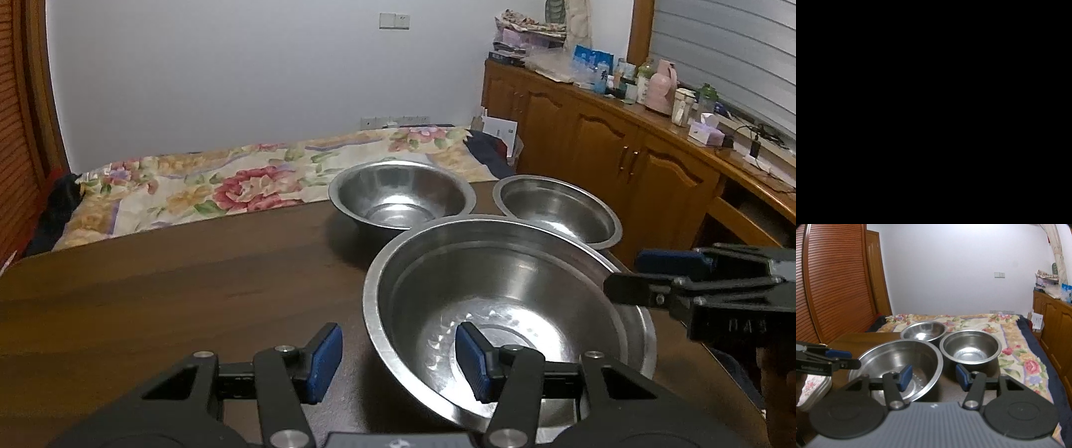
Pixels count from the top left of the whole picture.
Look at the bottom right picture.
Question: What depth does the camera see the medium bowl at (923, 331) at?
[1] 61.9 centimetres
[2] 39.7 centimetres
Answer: [2]

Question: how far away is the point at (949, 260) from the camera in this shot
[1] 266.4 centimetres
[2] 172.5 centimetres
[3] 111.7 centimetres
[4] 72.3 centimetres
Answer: [2]

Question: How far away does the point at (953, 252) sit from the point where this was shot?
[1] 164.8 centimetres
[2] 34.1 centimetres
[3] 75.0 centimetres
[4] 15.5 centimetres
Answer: [1]

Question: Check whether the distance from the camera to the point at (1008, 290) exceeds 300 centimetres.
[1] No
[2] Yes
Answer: [1]

